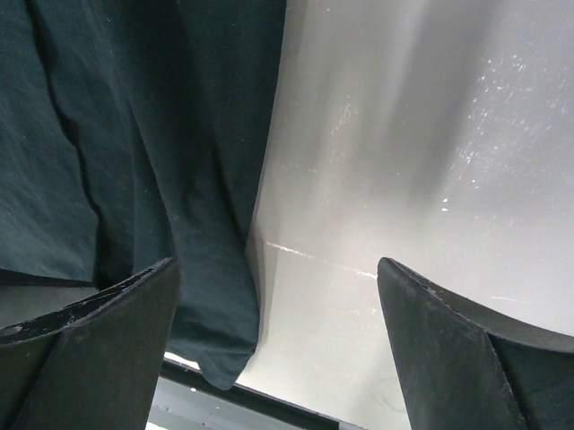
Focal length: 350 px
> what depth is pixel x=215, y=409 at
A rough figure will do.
14 inches
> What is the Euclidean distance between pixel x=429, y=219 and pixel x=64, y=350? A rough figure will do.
6 inches
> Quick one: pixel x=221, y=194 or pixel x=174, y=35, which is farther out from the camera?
pixel x=221, y=194
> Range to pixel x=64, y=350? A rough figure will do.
3 inches
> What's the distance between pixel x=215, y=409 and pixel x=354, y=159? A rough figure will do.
12 inches
